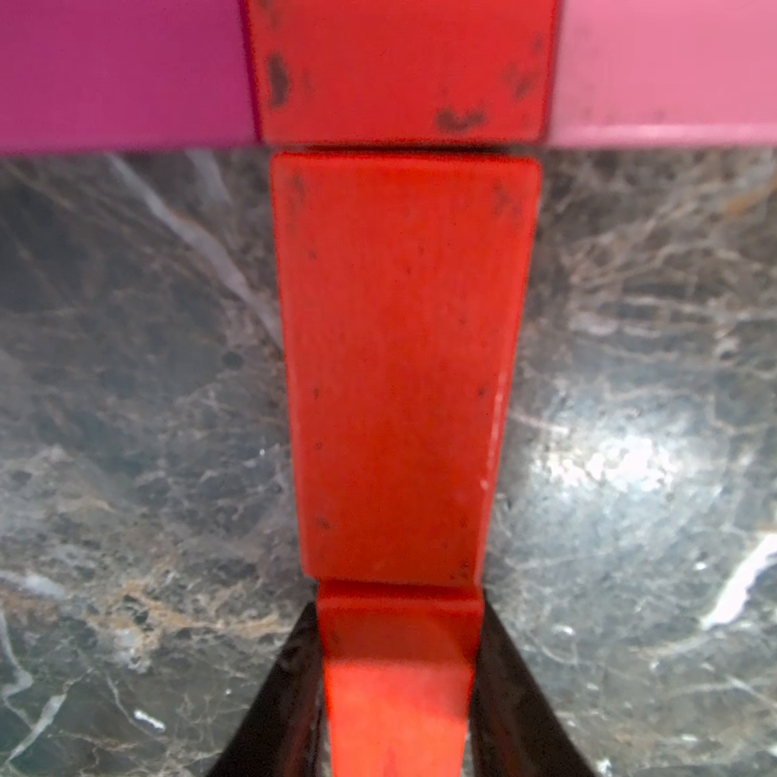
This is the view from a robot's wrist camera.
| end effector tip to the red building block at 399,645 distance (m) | 0.018 |
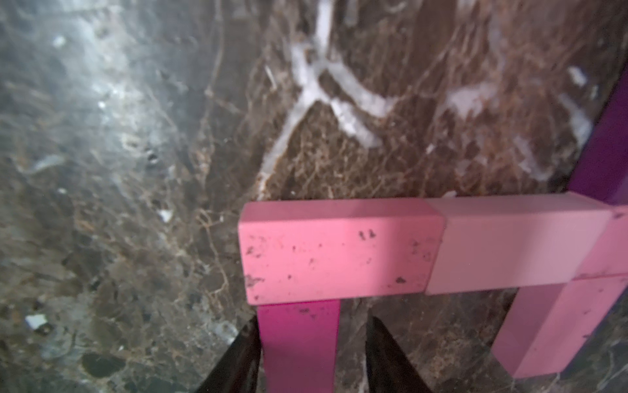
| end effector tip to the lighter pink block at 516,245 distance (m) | 0.080 |
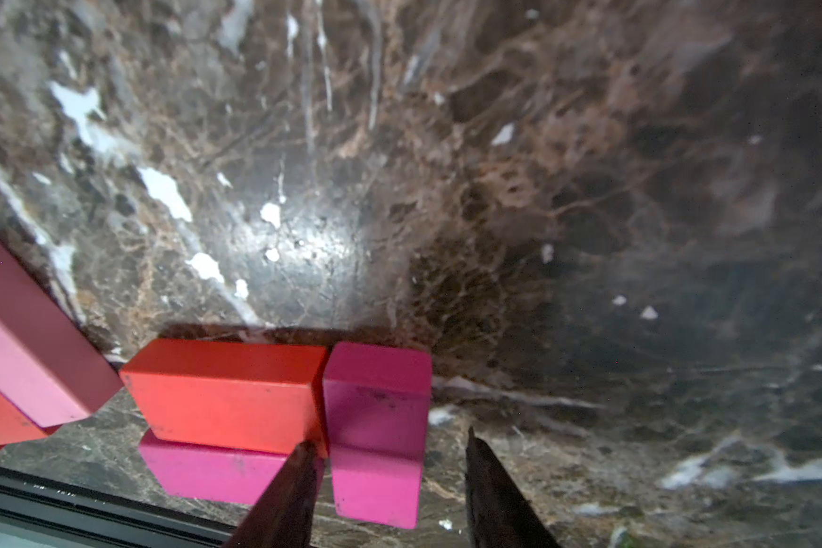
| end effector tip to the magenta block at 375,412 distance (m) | 0.020 |
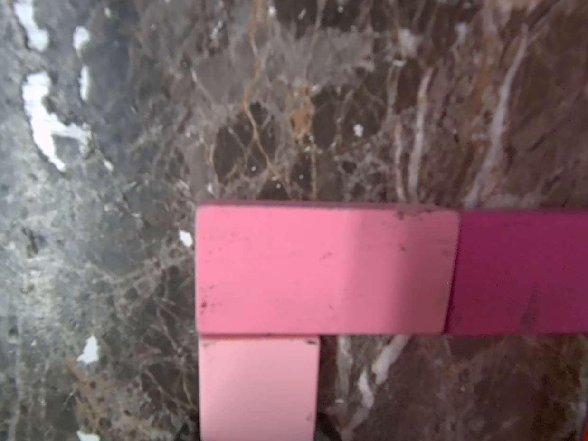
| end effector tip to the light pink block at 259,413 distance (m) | 0.018 |
